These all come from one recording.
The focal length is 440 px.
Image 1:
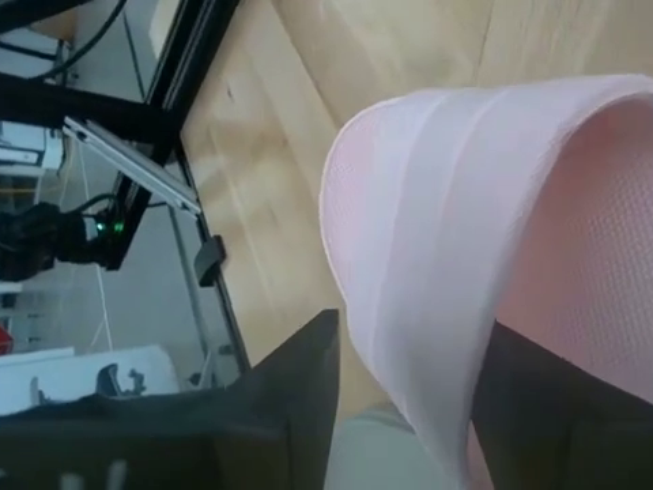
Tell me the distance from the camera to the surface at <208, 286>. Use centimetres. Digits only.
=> 45.1
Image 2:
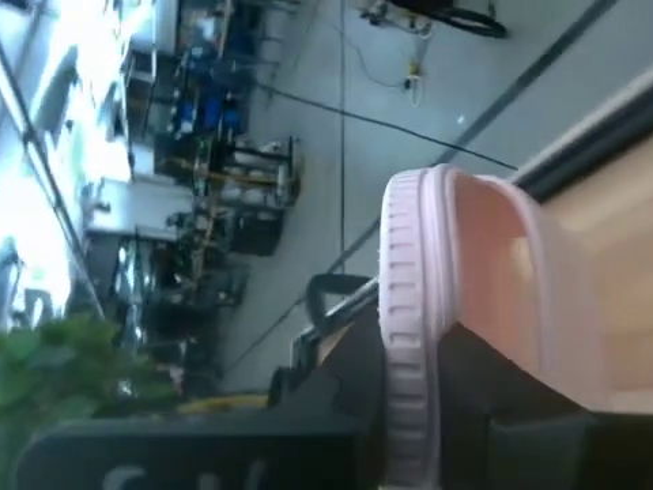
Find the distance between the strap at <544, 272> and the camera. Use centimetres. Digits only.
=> 10.8
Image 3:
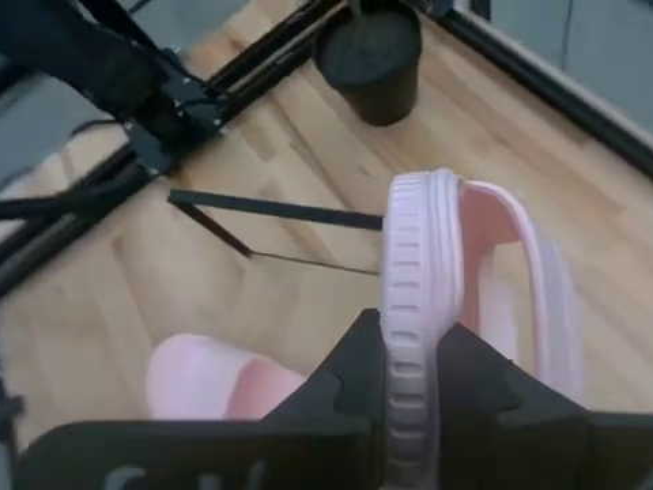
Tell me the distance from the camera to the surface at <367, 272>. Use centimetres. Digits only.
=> 42.8
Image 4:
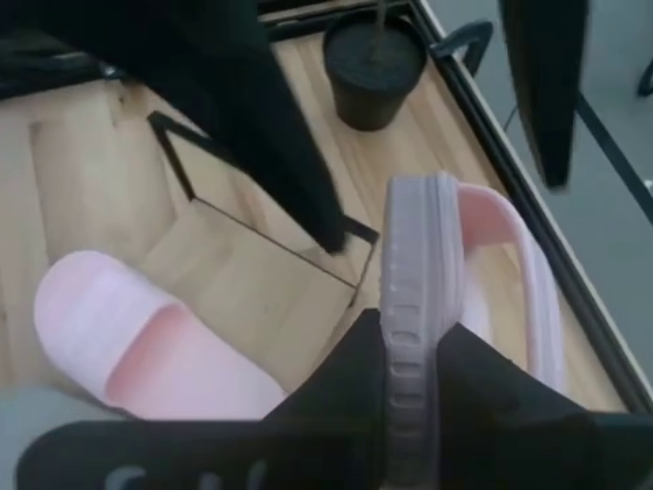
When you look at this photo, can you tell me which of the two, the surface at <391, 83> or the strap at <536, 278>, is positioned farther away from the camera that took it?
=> surface at <391, 83>
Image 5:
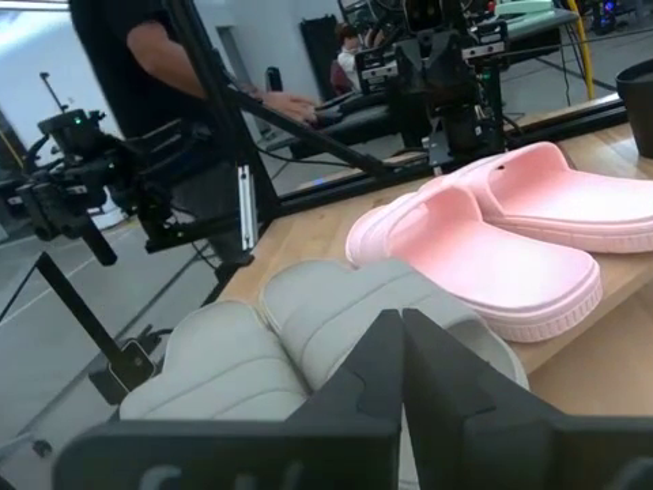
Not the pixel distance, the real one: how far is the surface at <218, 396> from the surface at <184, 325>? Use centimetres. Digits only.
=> 15.6
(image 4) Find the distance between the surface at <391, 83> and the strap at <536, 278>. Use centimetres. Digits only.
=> 41.4
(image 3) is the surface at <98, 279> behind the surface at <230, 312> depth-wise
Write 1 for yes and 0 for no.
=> 1
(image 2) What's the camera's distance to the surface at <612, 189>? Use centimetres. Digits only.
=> 25.5
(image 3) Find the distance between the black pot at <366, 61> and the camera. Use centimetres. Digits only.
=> 46.5
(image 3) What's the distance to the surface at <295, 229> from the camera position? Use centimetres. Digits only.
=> 52.5
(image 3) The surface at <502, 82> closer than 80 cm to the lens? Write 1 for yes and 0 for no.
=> 1
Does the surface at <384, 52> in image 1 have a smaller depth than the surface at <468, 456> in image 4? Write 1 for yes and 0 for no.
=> 0
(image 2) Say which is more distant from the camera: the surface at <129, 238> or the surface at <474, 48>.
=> surface at <129, 238>
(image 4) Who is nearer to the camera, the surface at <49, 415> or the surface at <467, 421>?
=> surface at <467, 421>
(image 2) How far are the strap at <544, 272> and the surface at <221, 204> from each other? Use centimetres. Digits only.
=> 520.8
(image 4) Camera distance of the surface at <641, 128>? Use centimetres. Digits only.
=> 165.5
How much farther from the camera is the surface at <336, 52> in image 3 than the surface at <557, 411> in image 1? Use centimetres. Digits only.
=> 43.0
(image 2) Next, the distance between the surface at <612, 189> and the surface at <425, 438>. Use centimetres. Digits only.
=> 24.7
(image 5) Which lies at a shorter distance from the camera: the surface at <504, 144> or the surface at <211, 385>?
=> surface at <211, 385>
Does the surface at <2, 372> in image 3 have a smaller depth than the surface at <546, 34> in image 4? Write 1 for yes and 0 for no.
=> 0
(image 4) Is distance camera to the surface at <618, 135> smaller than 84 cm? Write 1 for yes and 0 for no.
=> 0
